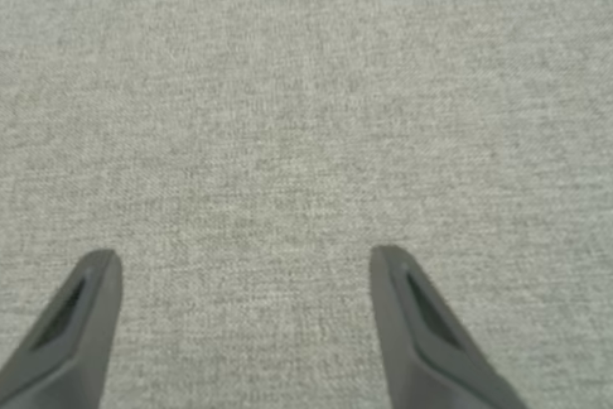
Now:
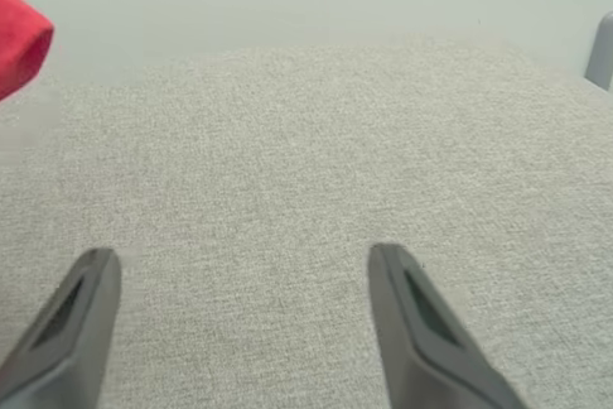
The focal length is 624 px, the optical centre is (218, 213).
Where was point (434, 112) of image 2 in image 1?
out of view
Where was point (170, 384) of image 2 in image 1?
[519, 344]
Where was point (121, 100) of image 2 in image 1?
out of view
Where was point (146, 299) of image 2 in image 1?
[444, 176]
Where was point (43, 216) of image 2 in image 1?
[243, 28]
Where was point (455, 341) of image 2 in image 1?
on the gripper
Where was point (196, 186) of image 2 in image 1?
out of view
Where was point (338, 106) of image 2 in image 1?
out of view
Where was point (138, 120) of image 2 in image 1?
out of view
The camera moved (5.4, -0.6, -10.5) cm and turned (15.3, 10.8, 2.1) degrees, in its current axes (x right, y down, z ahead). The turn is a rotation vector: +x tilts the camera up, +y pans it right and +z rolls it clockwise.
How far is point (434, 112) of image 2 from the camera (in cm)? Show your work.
In image 1: out of view, so can't triangulate
Depth by eye ≈ 37.9 cm
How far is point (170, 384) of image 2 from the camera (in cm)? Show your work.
In image 1: (519, 344)
Lens distortion: small
Without the rotation = (519, 344) rotated by (-15.3, -10.8, -2.1) degrees = (412, 506)
Disparity in x = 412 - 170 = 242 px
Pixels from centre = 412 - 218 = 194 px
Depth = (focal length × move right - pixels from centre × move ahead) / disparity = (624 × 5.4 - 194 × (-10.5)) / 242 = (3369.6 - (-2037)) / 242 = 5406.6 / 242 = 22.3 cm
